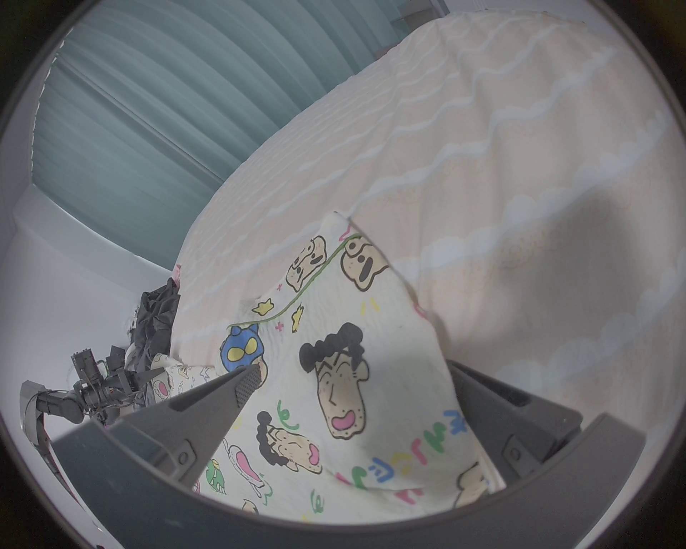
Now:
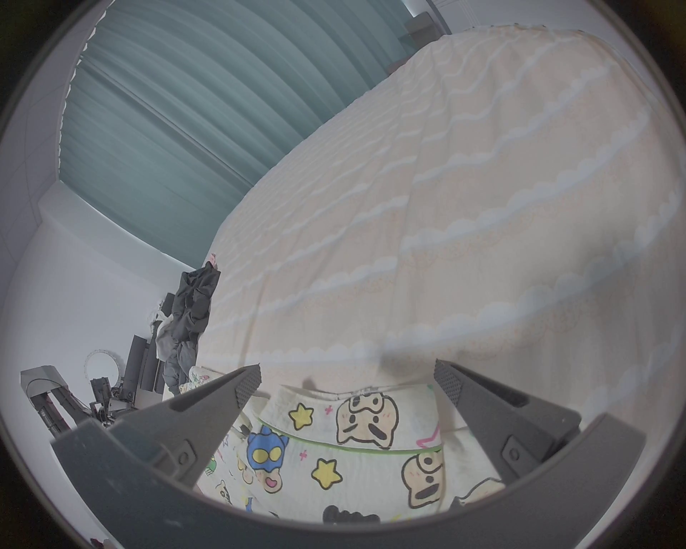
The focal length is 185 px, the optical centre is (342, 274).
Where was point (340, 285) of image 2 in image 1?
[295, 416]
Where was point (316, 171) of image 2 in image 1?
[281, 175]
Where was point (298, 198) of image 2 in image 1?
[256, 214]
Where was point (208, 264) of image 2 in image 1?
[170, 281]
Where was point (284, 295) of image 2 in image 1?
hidden
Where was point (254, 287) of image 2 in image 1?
[202, 343]
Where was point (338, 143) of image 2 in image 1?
[311, 137]
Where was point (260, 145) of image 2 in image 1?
[233, 138]
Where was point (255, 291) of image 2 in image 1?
[203, 352]
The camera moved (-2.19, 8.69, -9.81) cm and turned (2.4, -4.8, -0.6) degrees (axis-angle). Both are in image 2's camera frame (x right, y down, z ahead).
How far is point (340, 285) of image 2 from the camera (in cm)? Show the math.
In image 1: (295, 416)
Lens distortion: too large to triangulate
Depth ≈ 20.0 cm
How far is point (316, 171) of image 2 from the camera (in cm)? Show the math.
In image 1: (281, 175)
Lens distortion: too large to triangulate
Depth ≈ 44.2 cm
